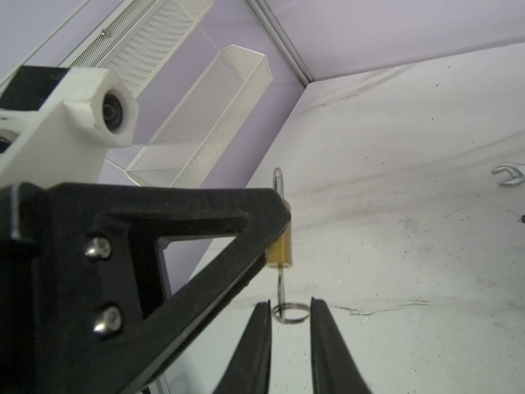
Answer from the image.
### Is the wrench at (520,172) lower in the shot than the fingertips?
No.

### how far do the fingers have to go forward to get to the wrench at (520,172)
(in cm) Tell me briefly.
About 18.3cm, forward only.

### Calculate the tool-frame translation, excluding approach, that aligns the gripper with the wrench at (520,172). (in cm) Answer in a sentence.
Move the gripper 26.5cm right and 3.8cm down.

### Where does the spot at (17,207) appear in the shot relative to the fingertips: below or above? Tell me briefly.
In the shot, the spot at (17,207) is above the fingertips.

